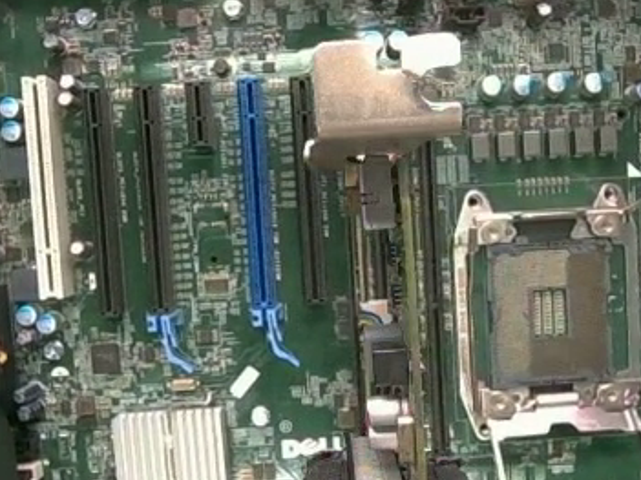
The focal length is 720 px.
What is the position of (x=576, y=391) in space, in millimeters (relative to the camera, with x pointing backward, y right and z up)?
(-290, 105, -62)

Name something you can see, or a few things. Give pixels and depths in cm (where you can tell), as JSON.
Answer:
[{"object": "motherboard", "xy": [218, 314], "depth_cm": 29.3}, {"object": "small heatsink", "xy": [174, 459], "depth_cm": 28.6}, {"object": "open CPU socket", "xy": [545, 302], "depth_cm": 29.1}, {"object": "gpu", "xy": [380, 104]}]

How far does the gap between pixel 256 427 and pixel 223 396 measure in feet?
0.06

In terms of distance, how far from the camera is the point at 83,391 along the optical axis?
29.4cm

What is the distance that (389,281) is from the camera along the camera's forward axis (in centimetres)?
28.6

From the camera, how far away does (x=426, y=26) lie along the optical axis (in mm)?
290

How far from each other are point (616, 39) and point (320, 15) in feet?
0.40

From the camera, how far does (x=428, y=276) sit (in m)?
0.29

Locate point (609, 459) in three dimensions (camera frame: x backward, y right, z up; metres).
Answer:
(-0.294, 0.121, -0.092)

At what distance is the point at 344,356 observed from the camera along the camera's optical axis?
29.3 cm

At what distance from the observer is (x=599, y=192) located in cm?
29.1

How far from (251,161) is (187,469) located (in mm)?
126

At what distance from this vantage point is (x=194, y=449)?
0.935 feet

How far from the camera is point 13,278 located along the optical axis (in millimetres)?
290

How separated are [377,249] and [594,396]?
108mm
